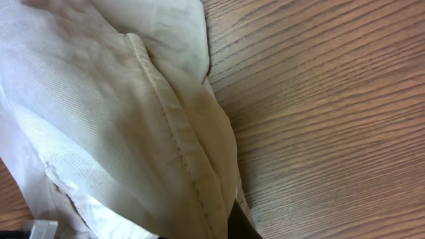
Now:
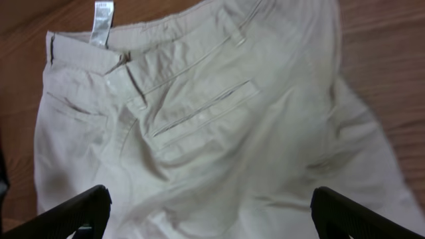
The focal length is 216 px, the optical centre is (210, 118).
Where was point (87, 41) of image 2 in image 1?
out of view
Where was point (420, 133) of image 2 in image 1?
[253, 23]
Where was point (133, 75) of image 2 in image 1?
out of view
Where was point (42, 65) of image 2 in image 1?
out of view
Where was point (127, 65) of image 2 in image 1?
out of view
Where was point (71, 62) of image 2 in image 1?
out of view
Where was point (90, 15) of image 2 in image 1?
out of view
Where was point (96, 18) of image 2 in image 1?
out of view
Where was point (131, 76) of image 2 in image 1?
out of view
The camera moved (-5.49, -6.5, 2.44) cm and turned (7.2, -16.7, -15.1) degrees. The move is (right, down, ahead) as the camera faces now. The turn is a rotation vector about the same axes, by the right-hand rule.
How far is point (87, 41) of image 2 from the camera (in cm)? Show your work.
Same point in image 1: out of view, so can't triangulate
Estimated depth ≈ 35.4 cm
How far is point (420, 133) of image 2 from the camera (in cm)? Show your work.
Same point in image 1: (253, 23)
Lens distortion: small
Without the rotation = (253, 23) rotated by (-7.2, 16.7, 15.1) degrees = (343, 68)
Shift in x = 343 - 420 = -77 px
Pixels from centre = 343 - 210 = 133 px
Depth = (focal length * move right - pixels from centre * move ahead) / shift = (216 * (-5.49) - 133 * 2.44) / (-77) = (-1185.84 - 324.52) / (-77) = -1510.36 / (-77) = 19.6 cm
